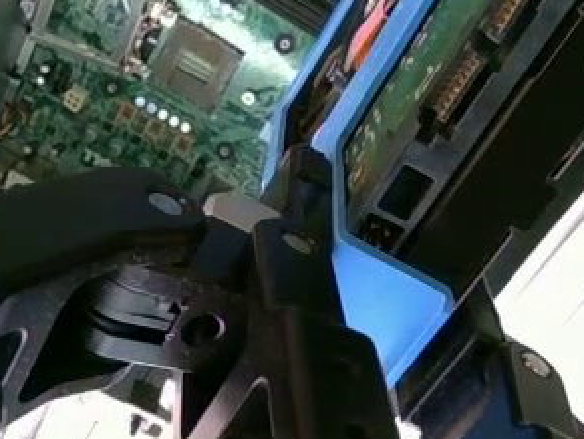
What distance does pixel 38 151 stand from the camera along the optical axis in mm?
495

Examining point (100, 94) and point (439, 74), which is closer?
point (439, 74)

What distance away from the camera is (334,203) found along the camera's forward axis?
0.144m

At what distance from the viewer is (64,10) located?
0.456m

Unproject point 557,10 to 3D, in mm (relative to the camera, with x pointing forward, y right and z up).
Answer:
(123, 41, 32)

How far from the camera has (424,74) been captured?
14.3 cm

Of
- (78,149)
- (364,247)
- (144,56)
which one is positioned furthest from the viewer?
(78,149)

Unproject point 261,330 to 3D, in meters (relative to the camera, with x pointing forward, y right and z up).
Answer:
(0.100, -0.004, -0.014)

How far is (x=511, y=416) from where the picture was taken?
11.2cm

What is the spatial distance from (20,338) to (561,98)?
0.295 feet

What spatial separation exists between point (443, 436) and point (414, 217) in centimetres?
3.9

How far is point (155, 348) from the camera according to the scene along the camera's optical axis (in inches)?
4.36

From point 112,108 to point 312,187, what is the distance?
0.353 meters

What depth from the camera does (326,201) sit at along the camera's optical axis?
14.3 cm

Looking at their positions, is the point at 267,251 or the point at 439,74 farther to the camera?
the point at 439,74

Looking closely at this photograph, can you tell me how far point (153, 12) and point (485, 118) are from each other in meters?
0.350

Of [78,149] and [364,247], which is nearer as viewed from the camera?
[364,247]

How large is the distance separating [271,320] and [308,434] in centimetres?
2.3

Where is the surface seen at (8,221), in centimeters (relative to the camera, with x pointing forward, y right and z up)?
(9.4, -3.3, 0.0)

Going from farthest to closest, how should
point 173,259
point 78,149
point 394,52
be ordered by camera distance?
point 78,149 > point 394,52 > point 173,259

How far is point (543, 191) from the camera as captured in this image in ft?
0.442

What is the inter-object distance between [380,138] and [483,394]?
5.3cm

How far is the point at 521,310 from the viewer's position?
53.3 cm
